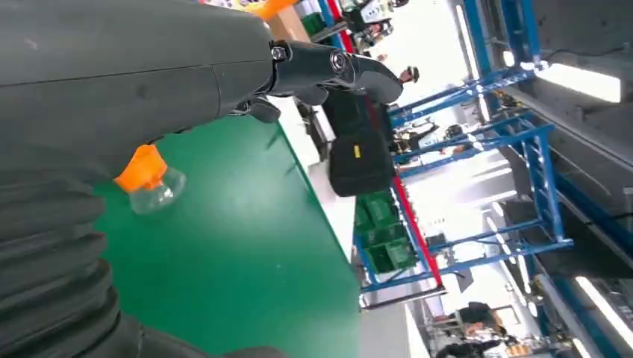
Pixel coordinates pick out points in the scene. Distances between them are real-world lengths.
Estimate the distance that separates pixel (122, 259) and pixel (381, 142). Pixel (381, 142) lies at a distance from pixel (122, 259) of about 95.9 cm.
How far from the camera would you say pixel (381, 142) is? The range from the camera to pixel (381, 142) is 114.3 cm.
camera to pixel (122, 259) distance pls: Along the camera's viewing axis, pixel (122, 259) is 29.7 cm out.
